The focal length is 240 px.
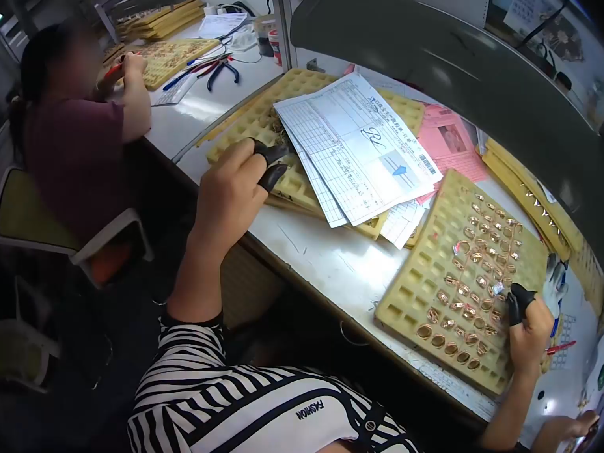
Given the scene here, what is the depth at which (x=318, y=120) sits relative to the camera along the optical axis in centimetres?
31.2

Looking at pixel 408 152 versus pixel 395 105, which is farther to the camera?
pixel 395 105

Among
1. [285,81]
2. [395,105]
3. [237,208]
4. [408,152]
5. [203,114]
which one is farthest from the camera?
[203,114]

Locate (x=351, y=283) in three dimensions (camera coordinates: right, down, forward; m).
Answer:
(0.061, 0.069, 0.288)

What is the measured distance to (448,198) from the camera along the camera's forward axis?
1.002 ft

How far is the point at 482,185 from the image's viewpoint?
0.325 meters

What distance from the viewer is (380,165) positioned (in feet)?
0.942

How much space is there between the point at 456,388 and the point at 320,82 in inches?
20.67

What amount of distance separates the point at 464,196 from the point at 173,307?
457 mm

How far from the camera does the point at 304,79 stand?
0.387 meters

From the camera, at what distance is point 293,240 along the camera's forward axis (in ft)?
1.034

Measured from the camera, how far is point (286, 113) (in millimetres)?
317

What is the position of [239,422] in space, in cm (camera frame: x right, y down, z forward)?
(-4.8, 16.0, 14.4)

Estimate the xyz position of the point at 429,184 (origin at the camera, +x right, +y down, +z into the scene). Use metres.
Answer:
(0.162, -0.053, 0.273)

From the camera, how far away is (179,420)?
0.394ft

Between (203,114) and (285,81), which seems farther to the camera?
(203,114)

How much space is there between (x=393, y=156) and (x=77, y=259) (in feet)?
2.678

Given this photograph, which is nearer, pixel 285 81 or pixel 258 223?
pixel 258 223

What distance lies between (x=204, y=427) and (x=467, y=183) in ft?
1.459

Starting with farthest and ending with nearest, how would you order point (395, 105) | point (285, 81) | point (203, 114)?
point (203, 114) > point (285, 81) > point (395, 105)

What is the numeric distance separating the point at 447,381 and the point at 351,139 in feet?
1.151

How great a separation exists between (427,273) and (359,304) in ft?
0.308

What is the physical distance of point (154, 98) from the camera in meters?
0.466
